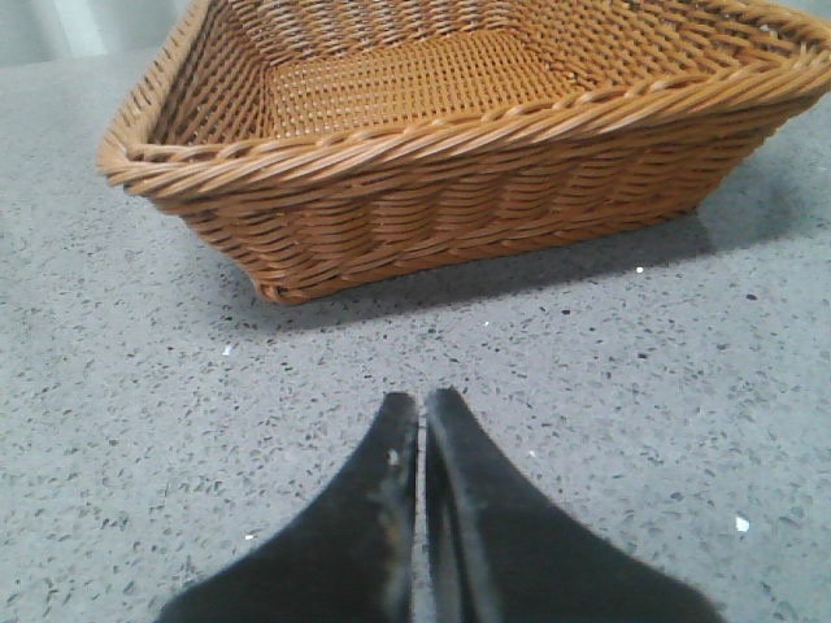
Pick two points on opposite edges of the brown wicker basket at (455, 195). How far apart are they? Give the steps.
Real size ≈ 20.8 cm
Opposite edges: (99, 151), (753, 151)
Size in the image = 753 − 99 = 654 px
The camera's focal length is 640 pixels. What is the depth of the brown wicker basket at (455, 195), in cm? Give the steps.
Depth = focal length × real size / size in the image = 640 × 20.8 / 654 = 20.4 cm
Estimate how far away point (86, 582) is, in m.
0.152
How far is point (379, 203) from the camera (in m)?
0.199
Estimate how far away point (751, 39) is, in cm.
24.0
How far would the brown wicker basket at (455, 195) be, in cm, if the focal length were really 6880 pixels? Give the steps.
Depth = focal length × real size / size in the image = 6880 × 20.8 / 654 = 218.8 cm
